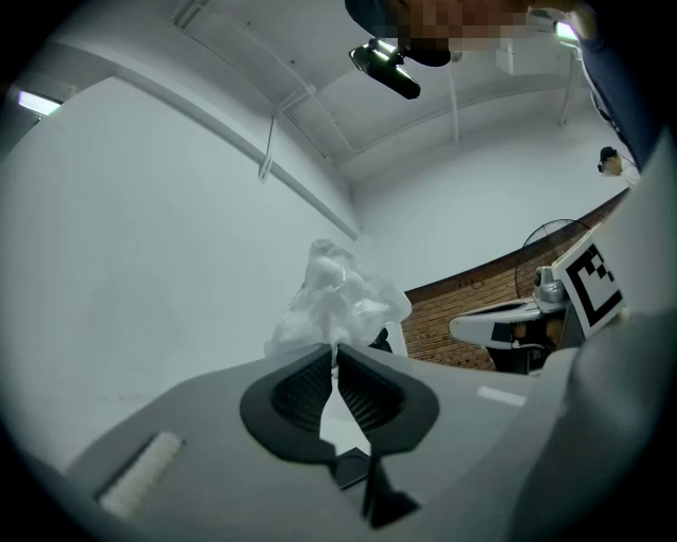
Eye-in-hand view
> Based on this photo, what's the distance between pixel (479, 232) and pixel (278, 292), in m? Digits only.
1.920
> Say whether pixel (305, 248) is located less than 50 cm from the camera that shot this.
No.
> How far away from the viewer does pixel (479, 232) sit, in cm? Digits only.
130.6
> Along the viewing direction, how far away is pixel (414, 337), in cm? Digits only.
157.9
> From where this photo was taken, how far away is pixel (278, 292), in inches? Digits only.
25.7
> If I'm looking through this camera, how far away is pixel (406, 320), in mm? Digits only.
1665
